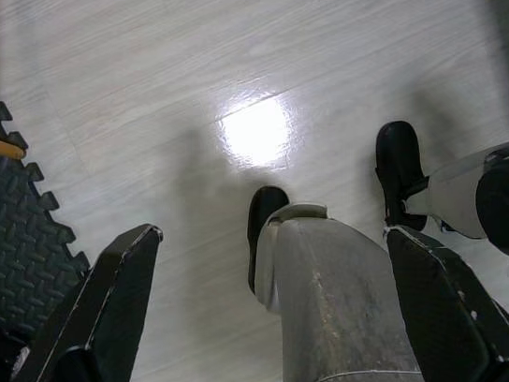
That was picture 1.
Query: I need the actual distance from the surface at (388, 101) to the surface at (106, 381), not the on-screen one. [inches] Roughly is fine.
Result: 25
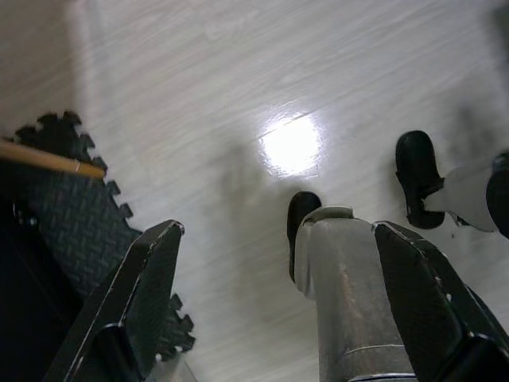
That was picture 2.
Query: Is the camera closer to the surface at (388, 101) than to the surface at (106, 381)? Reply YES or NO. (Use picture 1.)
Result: NO
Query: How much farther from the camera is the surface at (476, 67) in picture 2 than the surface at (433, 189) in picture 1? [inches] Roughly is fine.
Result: 5
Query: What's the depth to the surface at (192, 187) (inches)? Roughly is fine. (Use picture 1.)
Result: 25
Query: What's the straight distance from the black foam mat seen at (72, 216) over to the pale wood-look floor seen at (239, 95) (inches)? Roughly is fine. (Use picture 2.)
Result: 16
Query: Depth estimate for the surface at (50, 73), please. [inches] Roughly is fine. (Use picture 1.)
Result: 24
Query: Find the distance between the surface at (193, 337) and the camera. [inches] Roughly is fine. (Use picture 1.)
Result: 26
